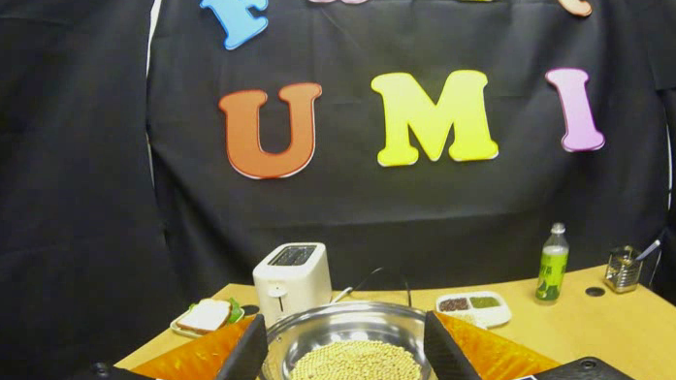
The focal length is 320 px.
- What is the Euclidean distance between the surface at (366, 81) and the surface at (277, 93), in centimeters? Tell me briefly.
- The distance from the surface at (366, 81) to the surface at (277, 93) is 25.4 cm.
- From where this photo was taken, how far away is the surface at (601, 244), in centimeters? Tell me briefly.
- The surface at (601, 244) is at a depth of 66.5 cm.
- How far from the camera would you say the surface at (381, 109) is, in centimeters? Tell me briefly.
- From where the picture was taken, the surface at (381, 109) is about 79.4 cm away.
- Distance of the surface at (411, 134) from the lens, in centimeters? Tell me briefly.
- The distance between the lens and the surface at (411, 134) is 80.1 cm.
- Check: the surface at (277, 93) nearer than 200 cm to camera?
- Yes.
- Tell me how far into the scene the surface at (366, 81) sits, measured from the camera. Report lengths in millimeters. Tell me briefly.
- The surface at (366, 81) appears at a camera distance of 798 mm.
